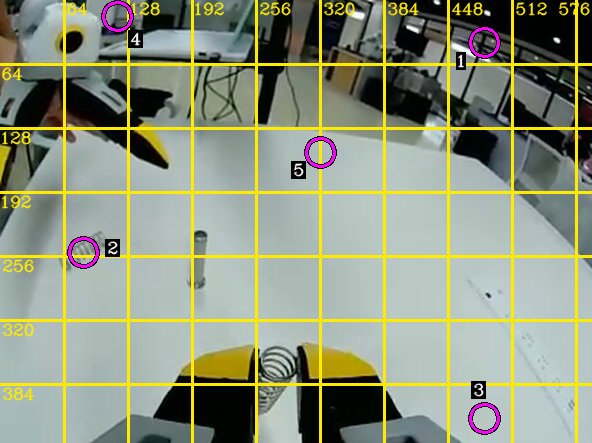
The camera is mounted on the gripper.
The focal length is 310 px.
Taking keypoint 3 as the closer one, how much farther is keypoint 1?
Approx. 422.6 cm

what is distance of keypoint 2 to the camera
Approx. 24.1 cm

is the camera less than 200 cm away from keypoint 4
No

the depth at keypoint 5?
Approx. 58.4 cm

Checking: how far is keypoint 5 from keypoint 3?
Approx. 51.3 cm

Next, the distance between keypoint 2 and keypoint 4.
Approx. 596.1 cm

